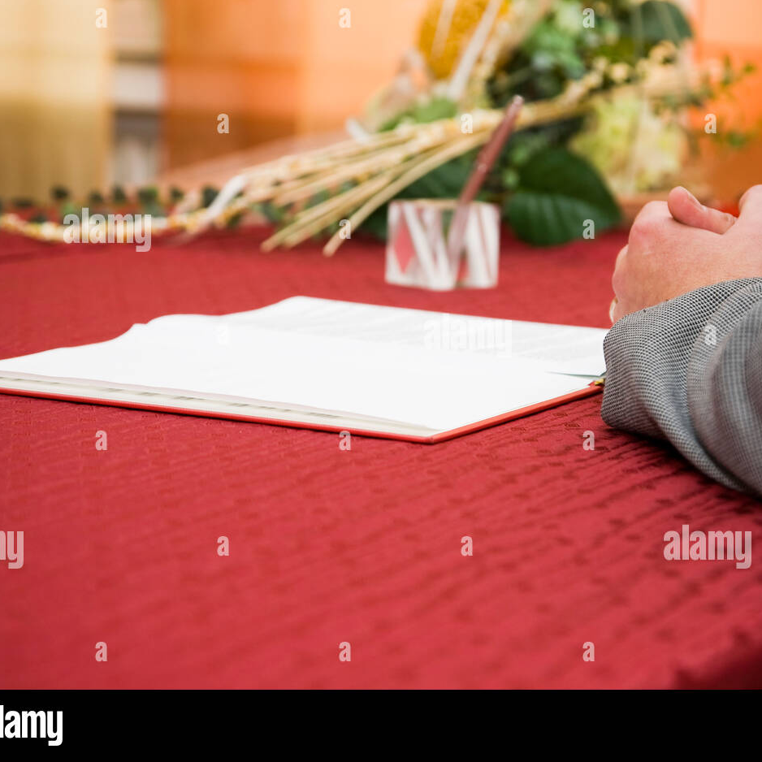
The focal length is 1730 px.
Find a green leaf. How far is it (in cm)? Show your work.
Position in the image: (559, 199)
Edge pixels: (504, 206), (609, 192)
Size in the image = √((609 − 504)² + (206 − 192)²) = 106 px
Actual size ≈ 9.7 cm
Depth = focal length × actual size / size in the image = 1730 × 9.7 / 106 = 158.3 cm
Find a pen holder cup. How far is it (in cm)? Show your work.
Position in the image: (435, 248)
Edge pixels: (387, 241), (499, 248)
Size in the image = √((499 − 387)² + (248 − 241)²) = 112 px
Actual size ≈ 8.6 cm
Depth = focal length × actual size / size in the image = 1730 × 8.6 / 112 = 132.8 cm
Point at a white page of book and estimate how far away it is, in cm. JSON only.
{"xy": [336, 361], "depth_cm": 96.6}
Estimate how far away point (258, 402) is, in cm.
88.7
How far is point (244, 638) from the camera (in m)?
0.68
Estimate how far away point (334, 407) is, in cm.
87.7
